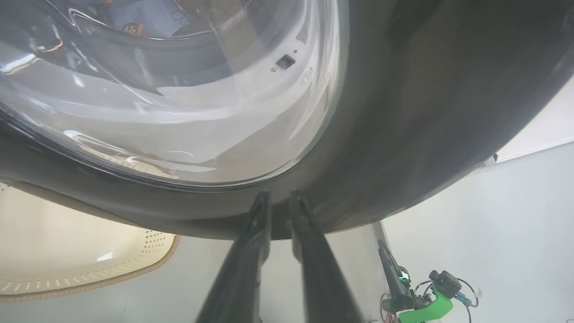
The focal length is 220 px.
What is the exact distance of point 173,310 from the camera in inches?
18.39

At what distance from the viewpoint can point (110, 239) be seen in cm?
45.0

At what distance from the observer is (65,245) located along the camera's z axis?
0.395 meters

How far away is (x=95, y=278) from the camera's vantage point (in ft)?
1.311

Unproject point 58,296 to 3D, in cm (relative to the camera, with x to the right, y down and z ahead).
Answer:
(-39.5, 24.2, 34.4)

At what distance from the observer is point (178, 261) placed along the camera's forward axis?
516 millimetres

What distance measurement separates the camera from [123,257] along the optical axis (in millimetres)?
452

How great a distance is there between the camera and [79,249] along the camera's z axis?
0.408 meters

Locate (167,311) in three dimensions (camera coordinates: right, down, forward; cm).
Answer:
(-25.9, 33.8, 45.8)

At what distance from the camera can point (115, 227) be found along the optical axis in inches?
18.30

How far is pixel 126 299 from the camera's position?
1.378 ft

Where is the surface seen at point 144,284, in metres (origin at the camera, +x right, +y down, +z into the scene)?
(-0.306, 0.275, 0.452)
